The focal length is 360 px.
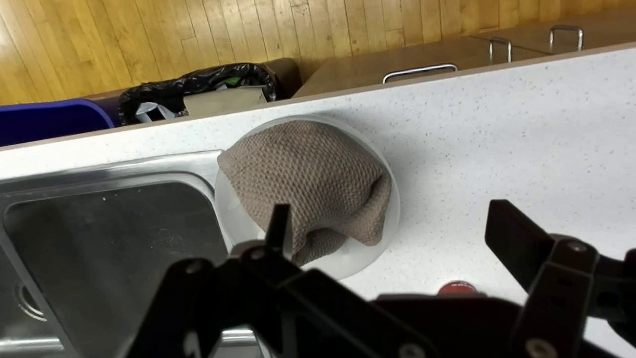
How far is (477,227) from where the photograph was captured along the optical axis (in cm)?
46.5

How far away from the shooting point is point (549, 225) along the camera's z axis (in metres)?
0.451

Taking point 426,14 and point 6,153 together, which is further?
point 426,14

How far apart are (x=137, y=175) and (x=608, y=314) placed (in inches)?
19.92

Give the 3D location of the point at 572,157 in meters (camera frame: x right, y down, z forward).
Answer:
(0.286, -0.025, 0.415)

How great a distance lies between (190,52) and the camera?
1.216m

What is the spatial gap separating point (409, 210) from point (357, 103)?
0.152 metres

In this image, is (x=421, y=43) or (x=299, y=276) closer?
(x=299, y=276)

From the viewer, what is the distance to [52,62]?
1298mm

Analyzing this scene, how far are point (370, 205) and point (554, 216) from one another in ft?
0.794

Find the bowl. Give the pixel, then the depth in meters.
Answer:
(360,256), 0.439 meters

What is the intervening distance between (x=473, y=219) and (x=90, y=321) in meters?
0.700

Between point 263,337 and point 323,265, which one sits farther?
point 323,265

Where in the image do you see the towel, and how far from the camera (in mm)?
(308, 174), 349 mm

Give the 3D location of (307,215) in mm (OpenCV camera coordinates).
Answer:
(-12, 34, 346)

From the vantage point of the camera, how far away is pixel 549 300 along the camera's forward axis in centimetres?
8.5

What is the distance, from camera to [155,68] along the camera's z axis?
4.116 feet

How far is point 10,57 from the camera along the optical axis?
1312 mm

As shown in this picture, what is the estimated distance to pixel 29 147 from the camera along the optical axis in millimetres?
493
